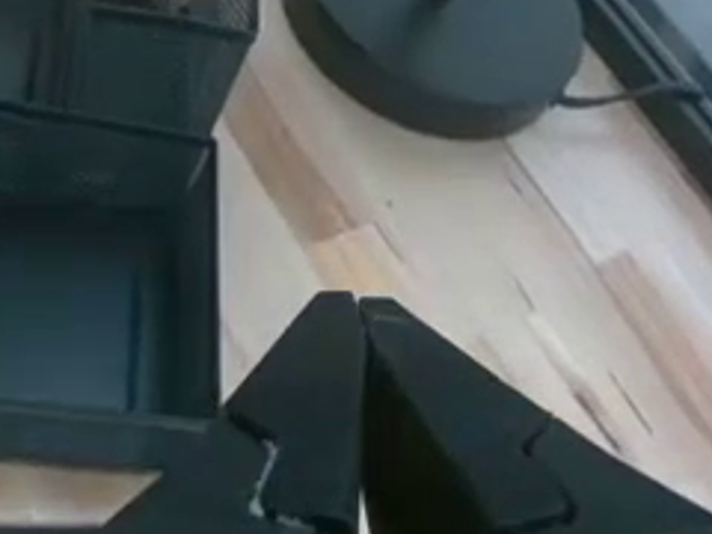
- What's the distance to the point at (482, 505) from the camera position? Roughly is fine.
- That's 7 cm.
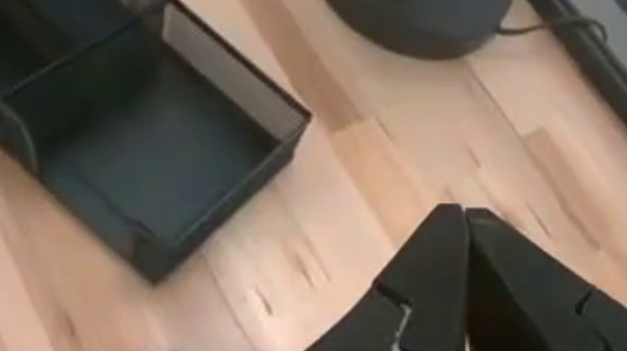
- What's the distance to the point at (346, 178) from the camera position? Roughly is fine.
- That's 39 cm.
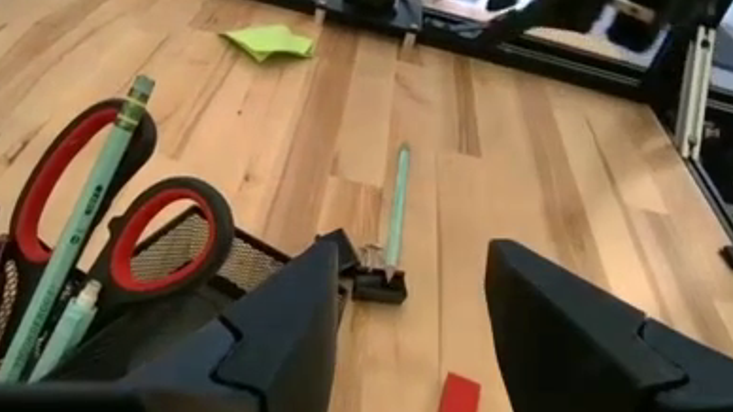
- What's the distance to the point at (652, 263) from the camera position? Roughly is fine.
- That's 50 cm.
